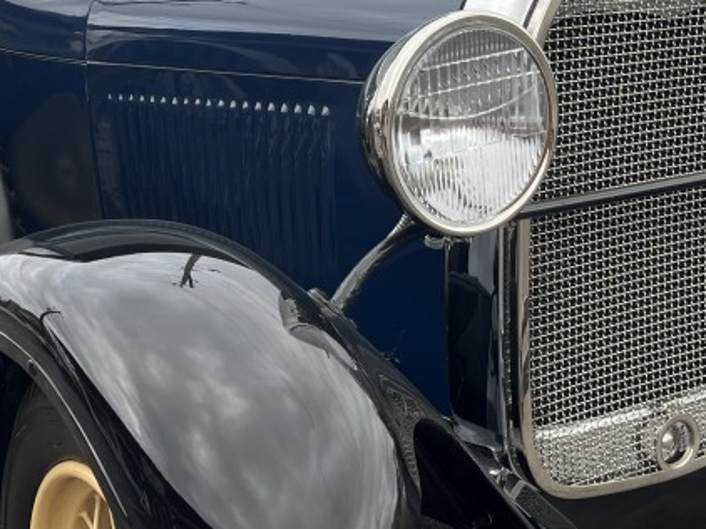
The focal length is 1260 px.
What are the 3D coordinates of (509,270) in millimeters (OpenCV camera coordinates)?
(212, 7, 1723)

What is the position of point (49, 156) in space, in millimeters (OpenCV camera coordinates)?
(-606, -216, 2484)

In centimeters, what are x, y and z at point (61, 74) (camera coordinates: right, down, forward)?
(-56, -36, 237)

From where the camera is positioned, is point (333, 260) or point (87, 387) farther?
point (333, 260)

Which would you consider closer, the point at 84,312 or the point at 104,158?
the point at 84,312

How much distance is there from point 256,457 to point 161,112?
940mm

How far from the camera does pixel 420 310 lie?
1.93 meters

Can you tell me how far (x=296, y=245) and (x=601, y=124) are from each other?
555 millimetres

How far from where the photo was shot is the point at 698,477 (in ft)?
6.73

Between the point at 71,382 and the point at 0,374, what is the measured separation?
0.46m

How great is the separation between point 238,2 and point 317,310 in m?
0.66

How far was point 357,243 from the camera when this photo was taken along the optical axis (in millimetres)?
1945

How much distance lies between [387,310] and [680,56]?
58 centimetres

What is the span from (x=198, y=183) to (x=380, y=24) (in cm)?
52

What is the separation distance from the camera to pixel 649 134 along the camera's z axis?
70.8 inches

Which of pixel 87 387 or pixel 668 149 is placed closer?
pixel 87 387

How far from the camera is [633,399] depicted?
1899 mm

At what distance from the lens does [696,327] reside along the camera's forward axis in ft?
6.38

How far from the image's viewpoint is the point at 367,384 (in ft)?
5.04

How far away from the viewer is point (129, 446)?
1438 millimetres

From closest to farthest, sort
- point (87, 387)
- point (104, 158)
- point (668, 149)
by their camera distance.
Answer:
1. point (87, 387)
2. point (668, 149)
3. point (104, 158)

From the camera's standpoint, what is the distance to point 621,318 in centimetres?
185

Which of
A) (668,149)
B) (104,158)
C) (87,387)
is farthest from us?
(104,158)
